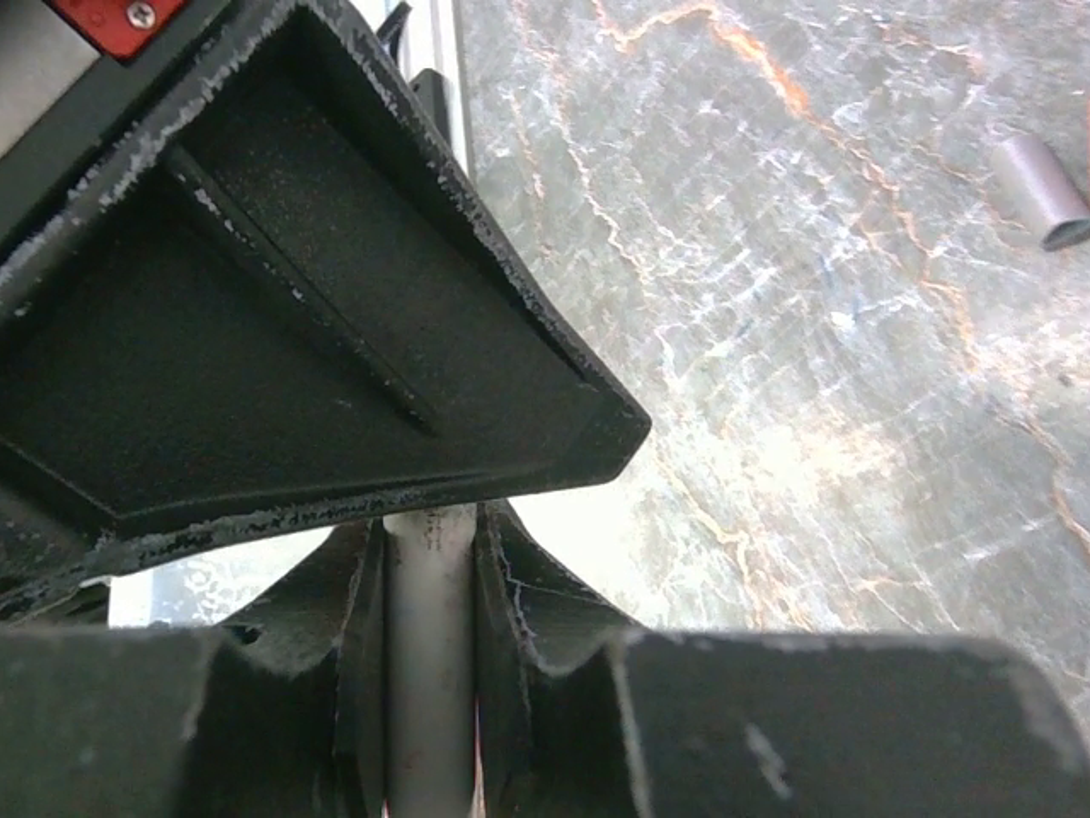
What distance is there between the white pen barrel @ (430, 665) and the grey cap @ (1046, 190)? 205 mm
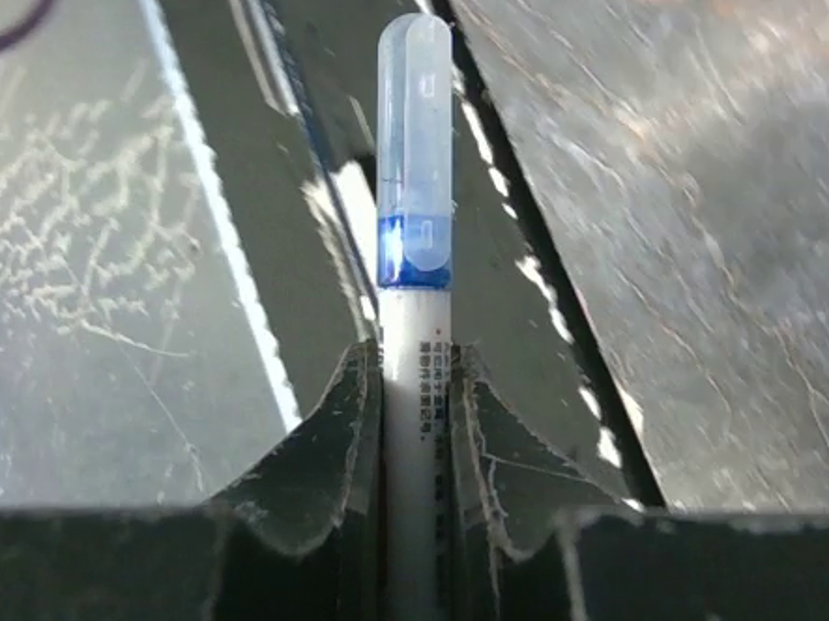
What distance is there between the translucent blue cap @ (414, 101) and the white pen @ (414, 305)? 31 mm
